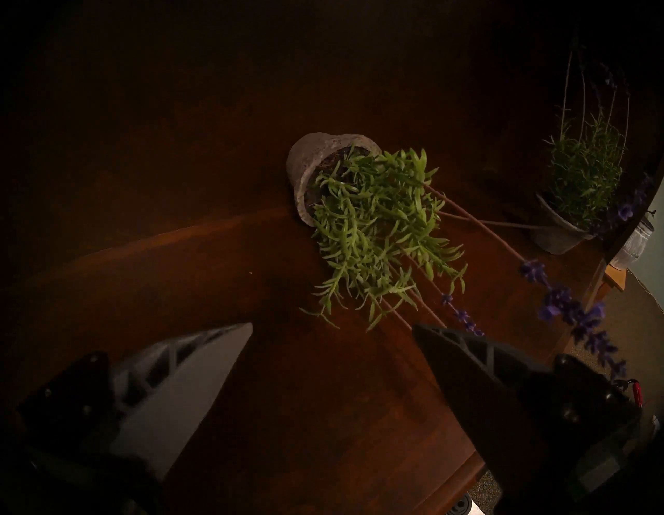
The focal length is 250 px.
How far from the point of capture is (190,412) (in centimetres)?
7.1

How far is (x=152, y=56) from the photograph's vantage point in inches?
5.43

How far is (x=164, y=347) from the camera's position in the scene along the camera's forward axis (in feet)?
0.245

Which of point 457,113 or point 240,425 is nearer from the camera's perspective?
point 240,425

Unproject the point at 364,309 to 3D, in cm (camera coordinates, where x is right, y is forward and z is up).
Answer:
(2.7, 20.4, -4.1)

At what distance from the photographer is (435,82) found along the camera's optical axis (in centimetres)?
28.4

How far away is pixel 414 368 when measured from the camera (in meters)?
0.175

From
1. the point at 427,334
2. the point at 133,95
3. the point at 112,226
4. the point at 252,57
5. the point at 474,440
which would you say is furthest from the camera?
the point at 112,226

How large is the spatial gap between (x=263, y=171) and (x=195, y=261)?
0.361 feet

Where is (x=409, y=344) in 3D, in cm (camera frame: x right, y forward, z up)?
(6.0, 18.8, -6.5)

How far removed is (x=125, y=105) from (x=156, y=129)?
30mm

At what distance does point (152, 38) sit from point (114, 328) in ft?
0.678

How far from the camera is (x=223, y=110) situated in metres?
0.193

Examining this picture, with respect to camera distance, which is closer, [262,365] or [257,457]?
[257,457]

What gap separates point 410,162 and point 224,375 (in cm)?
17.0

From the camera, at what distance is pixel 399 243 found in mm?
168

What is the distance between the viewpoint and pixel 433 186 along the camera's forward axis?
0.387 m

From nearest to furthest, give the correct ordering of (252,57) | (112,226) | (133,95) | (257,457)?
(257,457), (133,95), (252,57), (112,226)

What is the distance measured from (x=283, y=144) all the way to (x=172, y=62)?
4.65 inches

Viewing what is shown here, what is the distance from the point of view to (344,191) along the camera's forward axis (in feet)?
0.648

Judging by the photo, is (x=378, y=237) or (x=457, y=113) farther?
(x=457, y=113)

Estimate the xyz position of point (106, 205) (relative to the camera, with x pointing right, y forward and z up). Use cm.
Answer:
(-19.0, 18.4, 4.5)

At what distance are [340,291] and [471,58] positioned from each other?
350 mm
